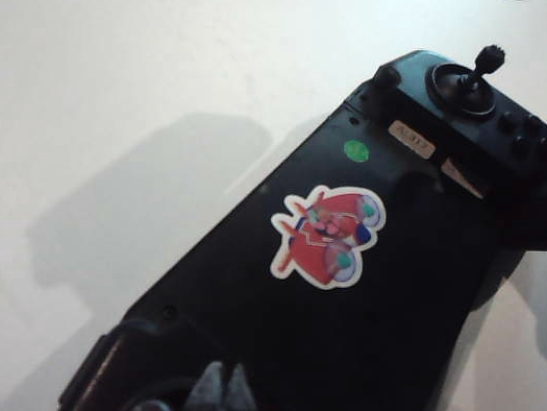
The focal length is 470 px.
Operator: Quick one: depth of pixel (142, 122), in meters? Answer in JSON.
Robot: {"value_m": 0.185}
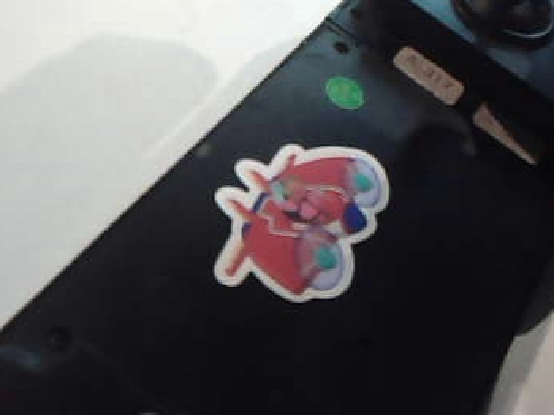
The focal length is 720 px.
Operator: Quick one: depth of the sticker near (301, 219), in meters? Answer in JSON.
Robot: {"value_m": 0.152}
